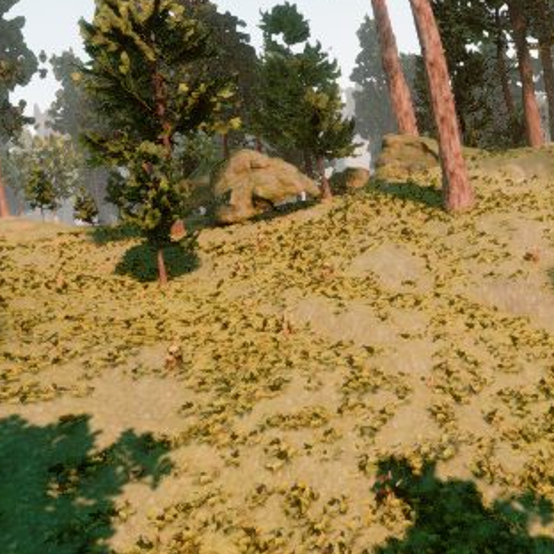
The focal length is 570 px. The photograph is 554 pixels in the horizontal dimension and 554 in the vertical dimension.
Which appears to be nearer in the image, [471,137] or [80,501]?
[80,501]

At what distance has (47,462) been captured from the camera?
51.8 feet

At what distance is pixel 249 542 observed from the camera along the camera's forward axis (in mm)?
13844

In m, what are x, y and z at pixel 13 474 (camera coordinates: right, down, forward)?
(-6.05, 4.56, 15.34)

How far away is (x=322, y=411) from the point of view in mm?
16594

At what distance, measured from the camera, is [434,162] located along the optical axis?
40550mm

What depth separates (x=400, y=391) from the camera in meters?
17.0

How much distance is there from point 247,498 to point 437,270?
42.1ft

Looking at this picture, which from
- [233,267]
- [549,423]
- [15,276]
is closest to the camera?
[549,423]

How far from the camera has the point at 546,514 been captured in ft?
43.4

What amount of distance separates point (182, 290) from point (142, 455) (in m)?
9.37

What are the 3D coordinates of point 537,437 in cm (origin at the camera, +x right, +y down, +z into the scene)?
(726, 442, 1535)

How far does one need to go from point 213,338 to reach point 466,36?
4498 centimetres

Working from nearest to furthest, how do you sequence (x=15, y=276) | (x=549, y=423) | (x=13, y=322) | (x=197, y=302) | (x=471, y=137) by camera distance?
(x=549, y=423) → (x=13, y=322) → (x=197, y=302) → (x=15, y=276) → (x=471, y=137)

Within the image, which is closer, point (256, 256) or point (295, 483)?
point (295, 483)

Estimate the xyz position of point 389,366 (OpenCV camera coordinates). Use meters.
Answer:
(3.74, 2.83, 18.43)

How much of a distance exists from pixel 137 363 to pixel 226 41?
54181 mm

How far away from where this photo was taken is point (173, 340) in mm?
20487

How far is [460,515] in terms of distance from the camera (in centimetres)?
1362

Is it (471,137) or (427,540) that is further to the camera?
(471,137)

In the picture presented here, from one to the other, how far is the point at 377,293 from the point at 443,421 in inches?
272

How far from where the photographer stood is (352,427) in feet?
53.0

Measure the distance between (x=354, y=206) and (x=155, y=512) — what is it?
21.3 meters
